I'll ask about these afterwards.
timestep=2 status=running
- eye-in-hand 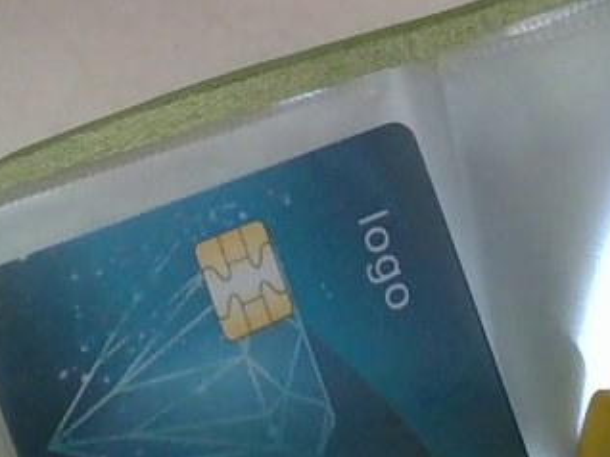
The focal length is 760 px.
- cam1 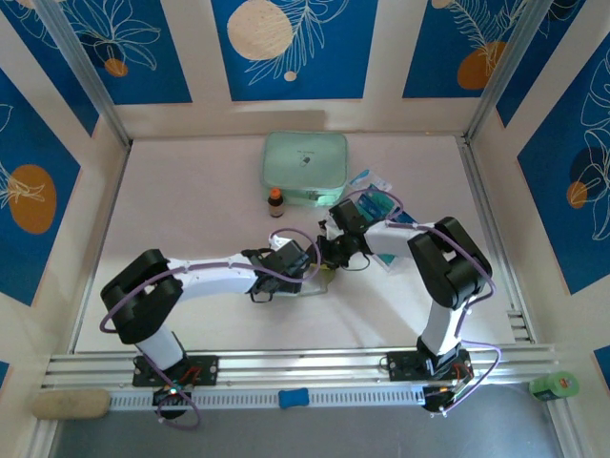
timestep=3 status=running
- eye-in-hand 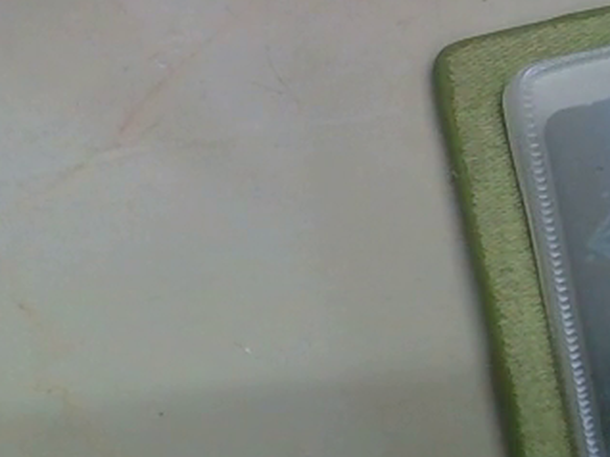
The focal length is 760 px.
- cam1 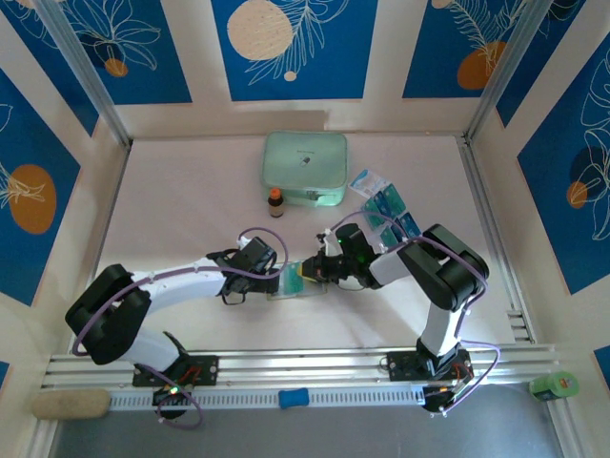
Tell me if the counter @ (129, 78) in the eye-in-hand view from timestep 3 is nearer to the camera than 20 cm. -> yes
